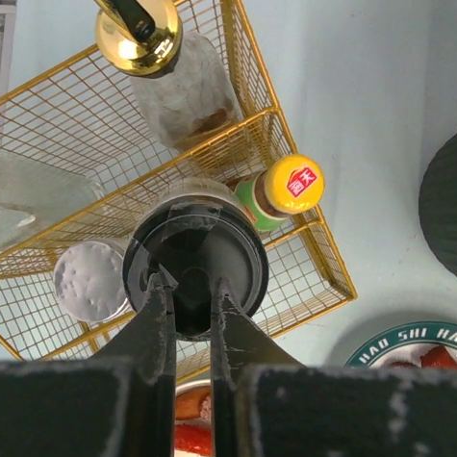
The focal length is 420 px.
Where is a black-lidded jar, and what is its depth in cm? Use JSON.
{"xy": [197, 241], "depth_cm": 16.3}
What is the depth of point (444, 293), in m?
0.434
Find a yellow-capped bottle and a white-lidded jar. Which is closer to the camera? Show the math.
Yellow-capped bottle: at (292, 183), depth ≈ 20.5 cm
White-lidded jar: at (90, 279), depth ≈ 28.6 cm
Depths: 20.5 < 28.6
Closer to the camera: yellow-capped bottle
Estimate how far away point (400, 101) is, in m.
0.438
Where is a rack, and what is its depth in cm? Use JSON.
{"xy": [81, 135], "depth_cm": 47.4}
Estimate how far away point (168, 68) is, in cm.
18.5
